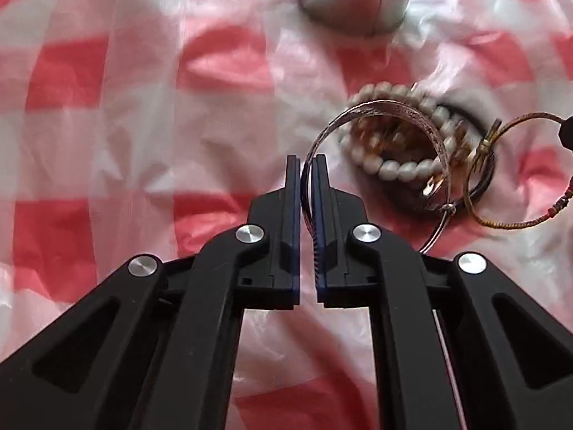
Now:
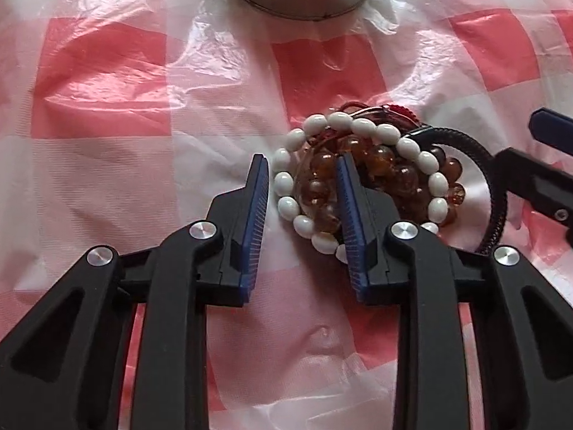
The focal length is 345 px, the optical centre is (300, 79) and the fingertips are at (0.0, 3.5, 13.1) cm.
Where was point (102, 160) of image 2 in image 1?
[226, 107]
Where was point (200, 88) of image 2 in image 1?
[291, 69]
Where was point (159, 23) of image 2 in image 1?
[259, 26]
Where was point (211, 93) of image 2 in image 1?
[299, 73]
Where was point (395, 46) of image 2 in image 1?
[422, 55]
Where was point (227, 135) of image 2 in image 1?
[310, 100]
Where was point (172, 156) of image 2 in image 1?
[274, 107]
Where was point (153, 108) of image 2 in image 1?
[261, 77]
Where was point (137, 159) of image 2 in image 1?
[251, 107]
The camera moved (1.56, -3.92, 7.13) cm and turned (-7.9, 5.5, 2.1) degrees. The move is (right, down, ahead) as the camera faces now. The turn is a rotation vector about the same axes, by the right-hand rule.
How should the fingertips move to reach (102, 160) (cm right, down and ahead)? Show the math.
Match in image 1: (226, 107)
Lens distortion: too large to triangulate
Depth ~ 11.2 cm
Right of the camera ~ -7.4 cm
Down from the camera ~ 3.0 cm
From the fingertips = (right, down, depth) - fingertips = (-7.4, 3.0, 11.2) - (0.0, 3.5, 13.1) = (-7.4, -0.5, -1.9) cm
Between the fingers? no
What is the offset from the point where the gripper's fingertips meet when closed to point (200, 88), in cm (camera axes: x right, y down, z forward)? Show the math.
Match in image 1: (291, 69)
Lens distortion: small
With the camera's turn undone = (291, 69) rotated by (7.9, -5.5, -2.1) degrees = (256, 22)
Parallax in y = 22 - 88 = -66 px
Pixels from centre = 22 - 79 = -57 px
Depth = (focal length * move down - pixels from centre * move ahead) / parallax = (345 * (-3.92) - (-57) * 7.13) / (-66) = (-1352.4 - (-406.41)) / (-66) = -945.99 / (-66) = 14.3 cm
Right of the camera = (x - centre x) * depth / focal length = (200 - 300) * 14.3 / 345 = -4.1 cm
Down from the camera = (y - centre y) * depth / focal length = (88 - 79) * 14.3 / 345 = 0.4 cm
From the fingertips = (right, down, depth) - fingertips = (-4.1, 0.4, 14.3) - (0.0, 3.5, 13.1) = (-4.1, -3.1, 1.2) cm
Between the fingers? no
